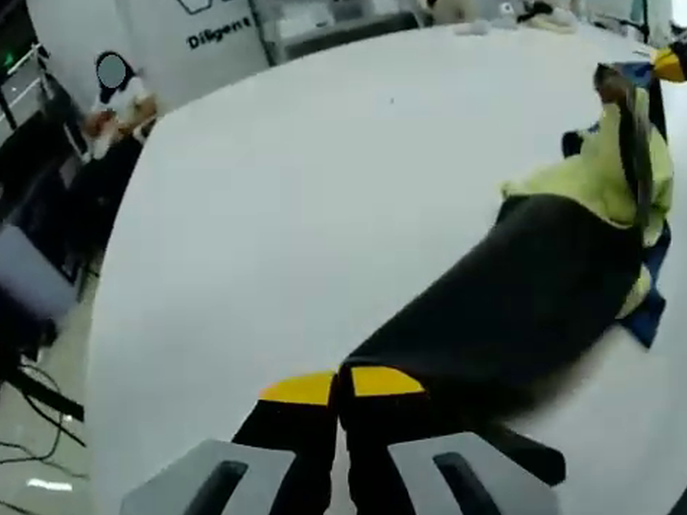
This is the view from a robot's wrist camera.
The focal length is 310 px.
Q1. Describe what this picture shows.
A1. A gripper with yellow-tipped jaws holds a dark piece of fabric that stretches across a white table to a bunched pile of yellow-green and blue cloth, with a person sitting in the background.

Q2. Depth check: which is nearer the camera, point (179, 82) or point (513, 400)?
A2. point (513, 400)

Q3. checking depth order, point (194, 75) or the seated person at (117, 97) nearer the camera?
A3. the seated person at (117, 97)

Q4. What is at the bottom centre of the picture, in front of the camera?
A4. A gripper with yellow-tipped black jaws

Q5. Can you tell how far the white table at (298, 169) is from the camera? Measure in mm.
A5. approximately 353 millimeters

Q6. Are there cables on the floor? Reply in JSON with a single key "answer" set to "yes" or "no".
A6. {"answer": "yes"}

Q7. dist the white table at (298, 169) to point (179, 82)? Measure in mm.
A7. approximately 2349 millimeters

